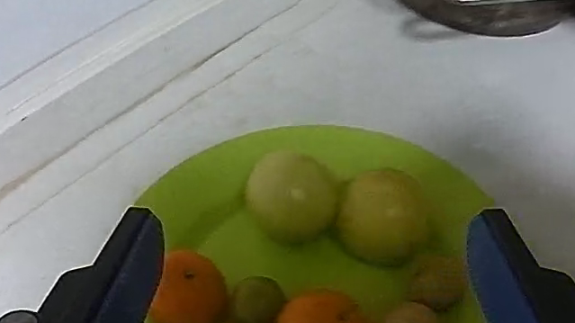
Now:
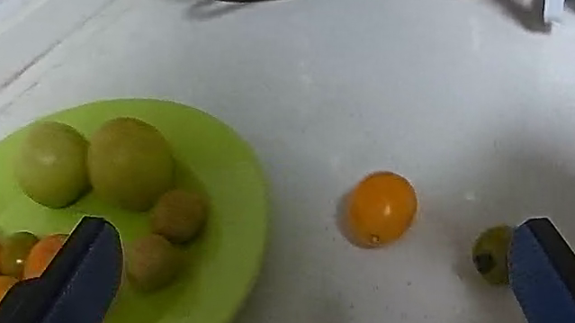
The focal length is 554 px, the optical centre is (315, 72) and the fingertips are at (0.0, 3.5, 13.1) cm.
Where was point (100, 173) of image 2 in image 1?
[364, 225]
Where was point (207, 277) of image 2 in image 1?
out of view
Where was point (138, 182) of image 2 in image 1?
[403, 241]
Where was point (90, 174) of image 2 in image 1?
[344, 221]
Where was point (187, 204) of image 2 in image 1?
[447, 271]
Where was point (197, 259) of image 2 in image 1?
out of view
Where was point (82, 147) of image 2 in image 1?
[337, 188]
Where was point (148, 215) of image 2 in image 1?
[399, 274]
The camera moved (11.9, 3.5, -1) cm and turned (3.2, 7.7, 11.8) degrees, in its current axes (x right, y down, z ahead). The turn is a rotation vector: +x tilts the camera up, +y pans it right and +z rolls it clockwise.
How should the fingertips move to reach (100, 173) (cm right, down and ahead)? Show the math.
Match in image 1: (364, 225)
Lens distortion: too large to triangulate
Depth by eye ≈ 27.6 cm
Right of the camera ≈ -11.5 cm
Down from the camera ≈ 5.4 cm
From the fingertips = (right, down, depth) - fingertips = (-11.5, 5.4, 27.6) - (0.0, 3.5, 13.1) = (-11.5, 1.9, 14.5) cm
Is that point where the fingertips would close? no
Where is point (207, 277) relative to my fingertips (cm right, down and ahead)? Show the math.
Match in image 1: out of view, so can't triangulate
Depth by eye ≈ 24.6 cm
Right of the camera ≈ -5.1 cm
Down from the camera ≈ 9.7 cm
From the fingertips = (right, down, depth) - fingertips = (-5.1, 9.7, 24.6) - (0.0, 3.5, 13.1) = (-5.1, 6.2, 11.5) cm
Is that point where the fingertips would close? no
